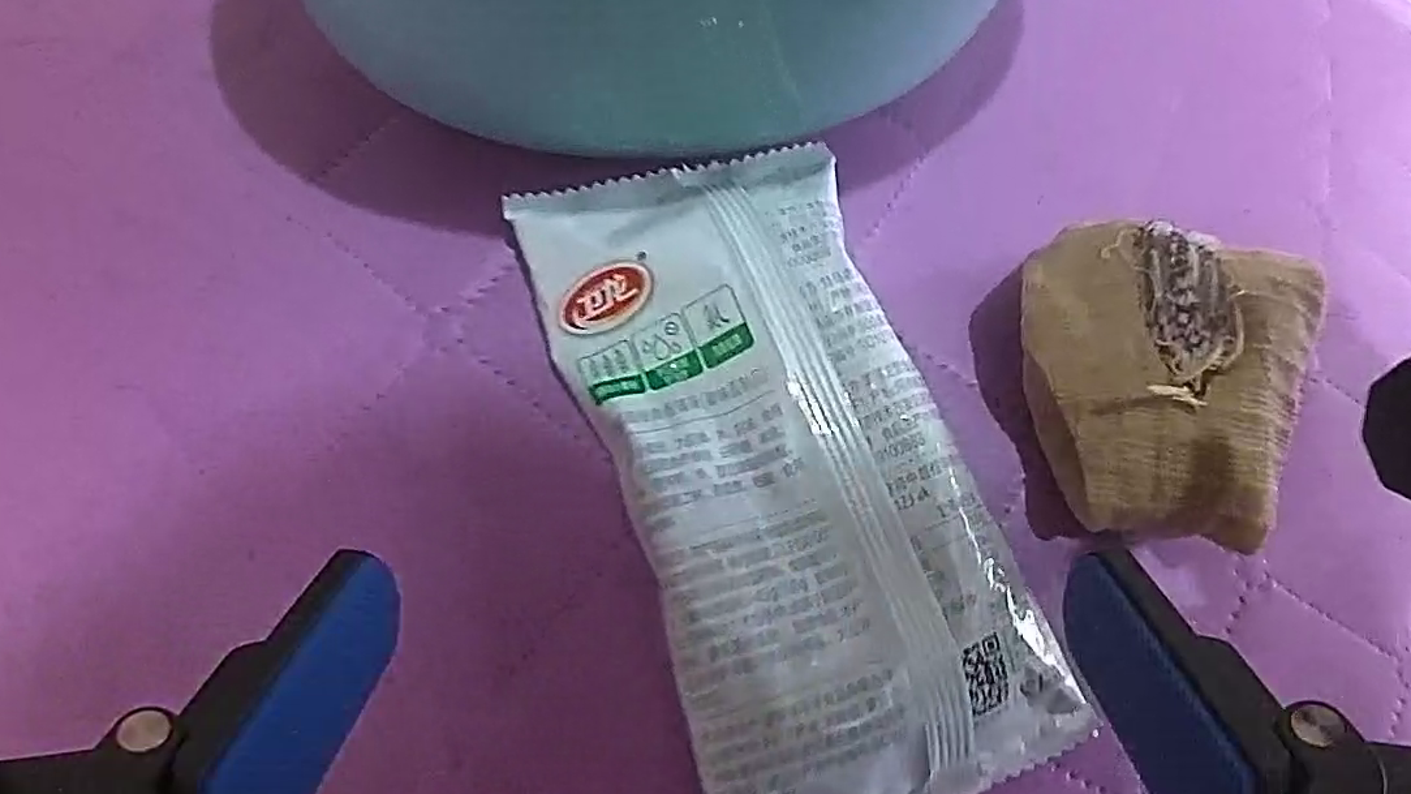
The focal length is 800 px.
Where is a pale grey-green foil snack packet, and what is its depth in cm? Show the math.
Location: (805, 507)
Endpoints: (640, 543), (952, 439)
Apparent span = sqrt((952 - 640)**2 + (543 - 439)**2) = 329 px
Real span ~ 5.3 cm
Depth = focal length * real span / apparent span = 800 * 5.3 / 329 = 12.9 cm
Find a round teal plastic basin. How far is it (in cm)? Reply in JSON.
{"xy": [610, 37], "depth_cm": 11.7}
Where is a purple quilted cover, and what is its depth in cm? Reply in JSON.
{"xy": [89, 337], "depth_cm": 13.7}
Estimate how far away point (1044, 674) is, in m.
0.11
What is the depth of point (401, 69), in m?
0.14
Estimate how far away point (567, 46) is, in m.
0.12
